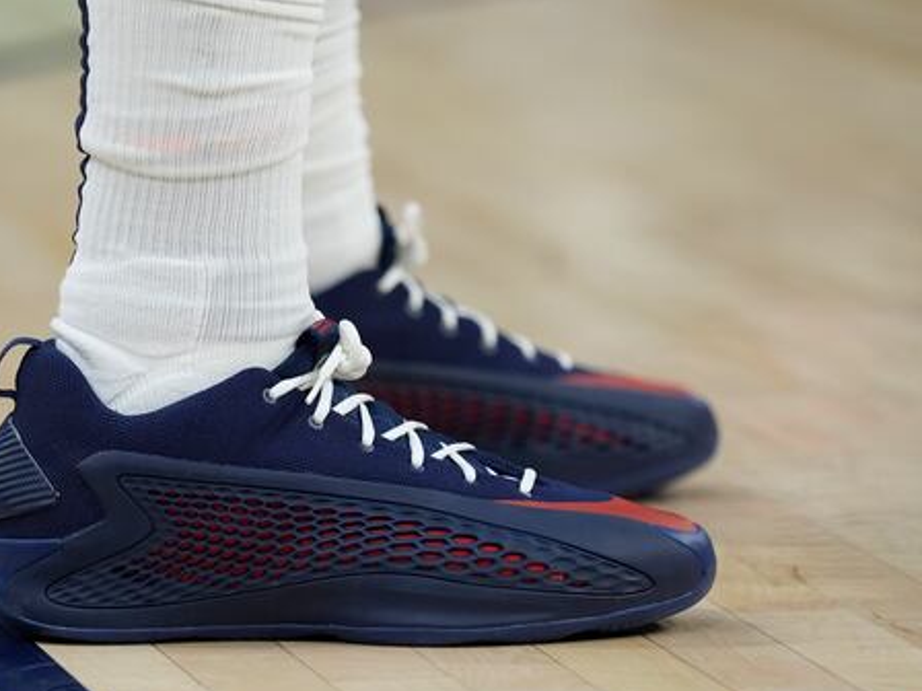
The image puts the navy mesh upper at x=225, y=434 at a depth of 4.9 feet.
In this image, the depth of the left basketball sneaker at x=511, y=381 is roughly 5.6 feet.
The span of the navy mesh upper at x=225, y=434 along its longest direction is 0.8 feet.
